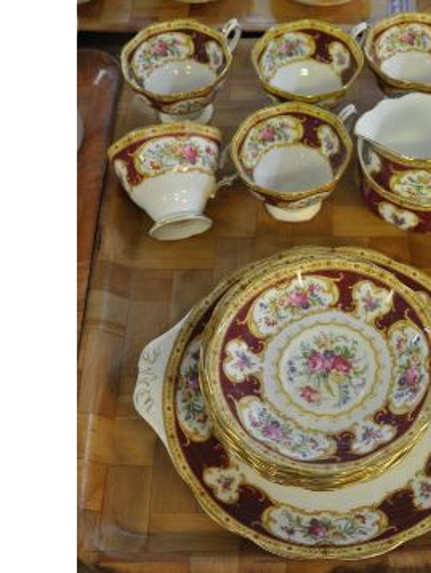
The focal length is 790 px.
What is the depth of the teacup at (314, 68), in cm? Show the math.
Edges: (251, 61), (364, 61)
Actual size ≈ 14.1 cm
Size in the image = 364 - 251 = 113 px
Distance from the camera = focal length * actual size / size in the image = 790 * 14.1 / 113 = 98.6 cm
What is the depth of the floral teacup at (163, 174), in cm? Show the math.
Edges: (115, 175), (234, 175)
Actual size ≈ 12.8 cm
Size in the image = 234 - 115 = 119 px
Distance from the camera = focal length * actual size / size in the image = 790 * 12.8 / 119 = 85.0 cm
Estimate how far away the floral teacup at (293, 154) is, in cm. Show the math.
Edges: (229, 151), (353, 151)
Actual size ≈ 13.8 cm
Size in the image = 353 - 229 = 124 px
Distance from the camera = focal length * actual size / size in the image = 790 * 13.8 / 124 = 87.9 cm
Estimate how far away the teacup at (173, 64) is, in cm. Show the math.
Edges: (120, 64), (231, 64)
Actual size ≈ 13.9 cm
Size in the image = 231 - 120 = 111 px
Distance from the camera = focal length * actual size / size in the image = 790 * 13.9 / 111 = 98.9 cm
